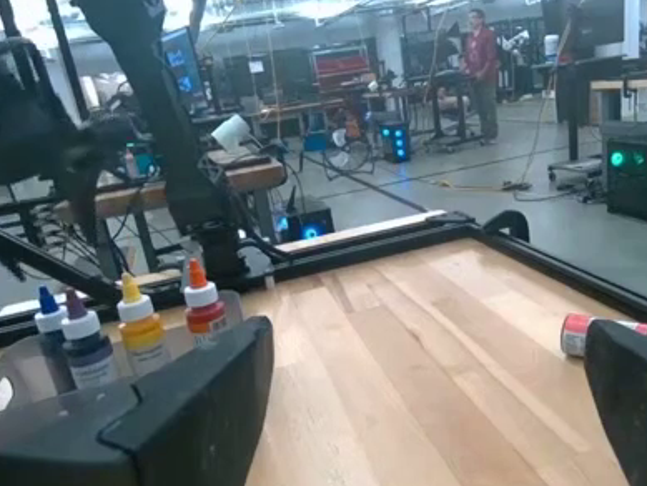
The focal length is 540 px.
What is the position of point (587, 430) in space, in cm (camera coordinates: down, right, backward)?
(13.0, 18.4, -35.2)

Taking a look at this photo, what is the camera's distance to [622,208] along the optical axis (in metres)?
3.15

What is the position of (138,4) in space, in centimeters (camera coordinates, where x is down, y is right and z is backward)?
(-24.7, -18.9, -58.4)

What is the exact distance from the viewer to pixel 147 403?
7.2 centimetres

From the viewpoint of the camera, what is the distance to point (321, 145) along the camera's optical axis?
463.5 cm

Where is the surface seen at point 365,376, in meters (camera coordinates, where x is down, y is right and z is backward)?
(0.121, 0.038, -0.479)

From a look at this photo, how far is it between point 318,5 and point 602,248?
9.856ft

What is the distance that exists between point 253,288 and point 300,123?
388.8cm

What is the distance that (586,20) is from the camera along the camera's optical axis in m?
3.16

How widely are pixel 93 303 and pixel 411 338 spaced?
456 millimetres

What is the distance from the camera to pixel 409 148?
4837mm

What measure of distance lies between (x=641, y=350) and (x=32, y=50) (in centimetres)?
44.6

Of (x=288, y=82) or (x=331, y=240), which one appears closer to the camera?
(x=331, y=240)

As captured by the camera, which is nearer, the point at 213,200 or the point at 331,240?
the point at 213,200

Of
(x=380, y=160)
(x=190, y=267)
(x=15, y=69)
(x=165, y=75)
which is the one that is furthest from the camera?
(x=380, y=160)

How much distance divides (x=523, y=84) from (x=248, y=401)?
5041 mm

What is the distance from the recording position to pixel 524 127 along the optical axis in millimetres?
4728

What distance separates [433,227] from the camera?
842mm

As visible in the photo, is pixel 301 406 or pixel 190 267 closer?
pixel 301 406

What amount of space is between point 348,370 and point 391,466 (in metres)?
0.14

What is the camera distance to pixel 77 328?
1.497ft

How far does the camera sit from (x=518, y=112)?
4.78m

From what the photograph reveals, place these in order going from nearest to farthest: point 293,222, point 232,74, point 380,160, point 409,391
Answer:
point 409,391, point 293,222, point 232,74, point 380,160
